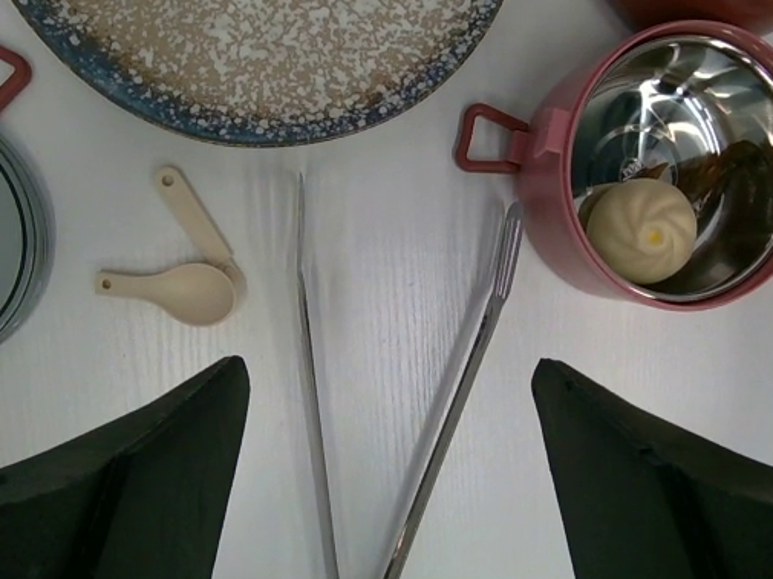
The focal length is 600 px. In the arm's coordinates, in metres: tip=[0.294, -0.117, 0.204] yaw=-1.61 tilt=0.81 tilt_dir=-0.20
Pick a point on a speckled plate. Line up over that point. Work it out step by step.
Speckled plate: at (239, 37)
Going straight down, the gripper lands at: (341, 311)
Error right in the image: about -0.056 m
Error up in the image: about 0.143 m
Image right, in the arm's axes = (cos(yaw), sin(yaw)) = (cos(-1.61), sin(-1.61)) = (-0.039, -0.999)
Image up, in the arm's axes = (-sin(yaw), cos(yaw)) = (0.999, -0.039)
Move = error right * image right + error up * image up = -0.056 * (-0.039, -0.999) + 0.143 * (0.999, -0.039) = (0.145, 0.050) m
New position = tip + move = (0.294, -0.117) + (0.145, 0.050) = (0.439, -0.067) m
Distance to move = sqrt(0.145^2 + 0.050^2) = 0.153 m
Lined up already (within 0.02 m)? 0.153 >= 0.02, so no
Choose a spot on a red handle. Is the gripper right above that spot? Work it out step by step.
Red handle: at (478, 111)
Going straight down, the gripper lands at: (341, 311)
Error right in the image: about 0.075 m
Error up in the image: about 0.113 m
Image right, in the arm's axes = (cos(yaw), sin(yaw)) = (cos(-1.61), sin(-1.61)) = (-0.039, -0.999)
Image up, in the arm's axes = (-sin(yaw), cos(yaw)) = (0.999, -0.039)
Move = error right * image right + error up * image up = 0.075 * (-0.039, -0.999) + 0.113 * (0.999, -0.039) = (0.110, -0.079) m
New position = tip + move = (0.294, -0.117) + (0.110, -0.079) = (0.404, -0.196) m
Distance to move = sqrt(0.110^2 + (-0.079)^2) = 0.135 m
Lined up (within 0.02 m)? 0.135 >= 0.02, so no
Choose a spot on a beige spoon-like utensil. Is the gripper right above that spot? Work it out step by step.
Beige spoon-like utensil: at (195, 293)
Going straight down, the gripper lands at: (341, 311)
Error right in the image: about -0.078 m
Error up in the image: about 0.010 m
Image right, in the arm's axes = (cos(yaw), sin(yaw)) = (cos(-1.61), sin(-1.61)) = (-0.039, -0.999)
Image up, in the arm's axes = (-sin(yaw), cos(yaw)) = (0.999, -0.039)
Move = error right * image right + error up * image up = -0.078 * (-0.039, -0.999) + 0.010 * (0.999, -0.039) = (0.013, 0.078) m
New position = tip + move = (0.294, -0.117) + (0.013, 0.078) = (0.307, -0.039) m
Distance to move = sqrt(0.013^2 + 0.078^2) = 0.079 m
Lined up (within 0.02 m)? 0.079 >= 0.02, so no
